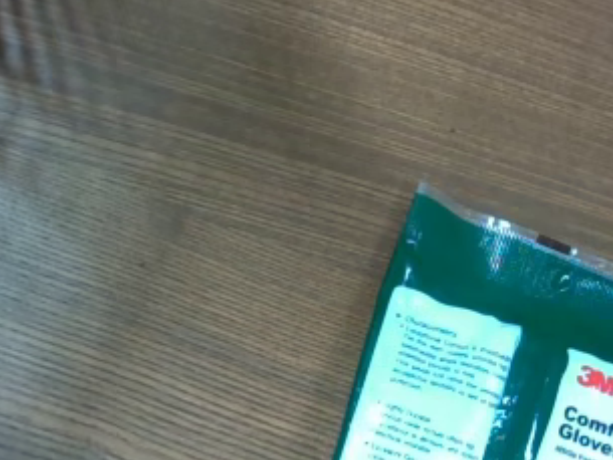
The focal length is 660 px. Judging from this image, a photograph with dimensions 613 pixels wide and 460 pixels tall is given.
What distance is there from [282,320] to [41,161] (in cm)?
11.3

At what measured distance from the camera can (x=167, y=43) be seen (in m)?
0.279

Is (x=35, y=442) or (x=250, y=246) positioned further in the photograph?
(x=250, y=246)

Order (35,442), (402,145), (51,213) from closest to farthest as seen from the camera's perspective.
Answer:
(35,442) < (51,213) < (402,145)

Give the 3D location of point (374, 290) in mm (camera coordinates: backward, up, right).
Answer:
(-259, -24, 27)

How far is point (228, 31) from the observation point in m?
0.285

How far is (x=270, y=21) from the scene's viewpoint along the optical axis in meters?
0.288

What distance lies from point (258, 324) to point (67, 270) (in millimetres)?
75

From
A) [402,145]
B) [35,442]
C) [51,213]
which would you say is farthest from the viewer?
[402,145]

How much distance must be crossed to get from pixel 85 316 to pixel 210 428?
63 mm

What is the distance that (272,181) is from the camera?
26.7 centimetres

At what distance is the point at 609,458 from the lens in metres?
0.234

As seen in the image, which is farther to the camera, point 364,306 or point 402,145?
point 402,145

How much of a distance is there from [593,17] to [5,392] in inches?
11.83

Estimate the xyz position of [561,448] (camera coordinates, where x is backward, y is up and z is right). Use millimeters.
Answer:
(-233, -80, 94)

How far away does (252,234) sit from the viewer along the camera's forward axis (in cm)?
26.0

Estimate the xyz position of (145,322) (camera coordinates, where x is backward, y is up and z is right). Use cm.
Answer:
(-24.4, -3.5, -6.0)

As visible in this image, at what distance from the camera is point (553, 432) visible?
0.766 ft

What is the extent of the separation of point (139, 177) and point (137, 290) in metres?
0.045

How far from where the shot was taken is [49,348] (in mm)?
237

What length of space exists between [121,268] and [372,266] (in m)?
0.098

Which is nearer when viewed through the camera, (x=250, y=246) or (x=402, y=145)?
(x=250, y=246)

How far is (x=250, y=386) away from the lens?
9.52 inches
